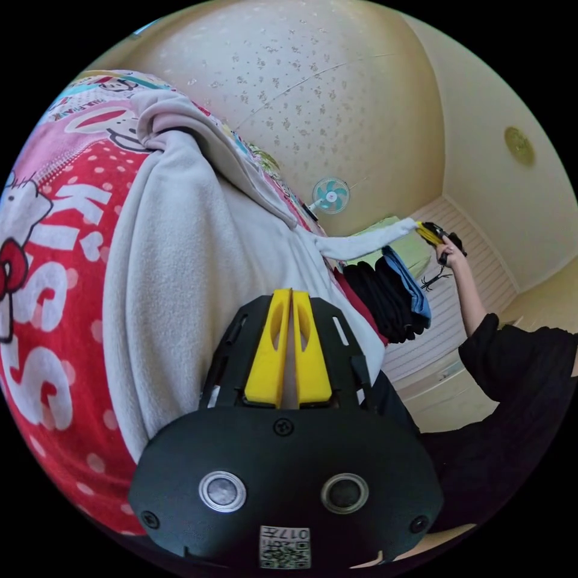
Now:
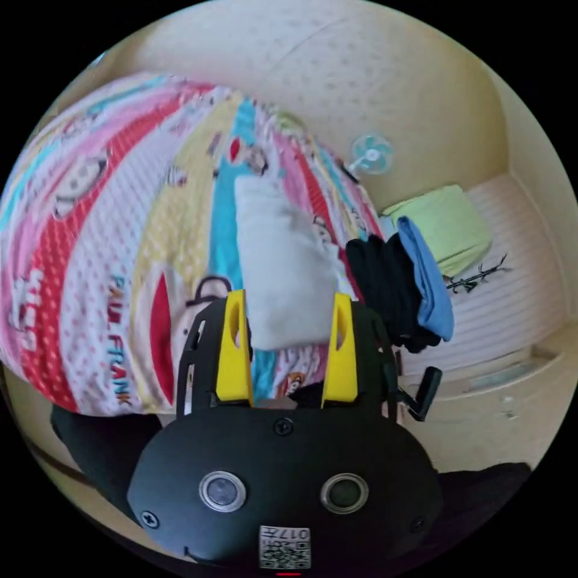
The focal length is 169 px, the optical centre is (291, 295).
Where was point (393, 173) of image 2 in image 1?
[343, 211]
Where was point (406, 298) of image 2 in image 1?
[399, 299]
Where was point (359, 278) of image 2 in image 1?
[358, 293]
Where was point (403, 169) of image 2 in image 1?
[352, 207]
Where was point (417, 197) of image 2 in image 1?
[363, 230]
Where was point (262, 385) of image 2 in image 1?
hidden
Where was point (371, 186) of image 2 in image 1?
[325, 223]
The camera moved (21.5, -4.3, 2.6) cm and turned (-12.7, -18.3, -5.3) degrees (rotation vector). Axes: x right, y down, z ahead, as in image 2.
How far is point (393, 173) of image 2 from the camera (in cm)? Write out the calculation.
Same point in image 1: (343, 211)
Lens distortion: too large to triangulate
Depth ~ 121.7 cm
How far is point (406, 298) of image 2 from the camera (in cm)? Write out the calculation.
Same point in image 1: (399, 299)
Lens distortion: too large to triangulate
Depth ~ 30.3 cm
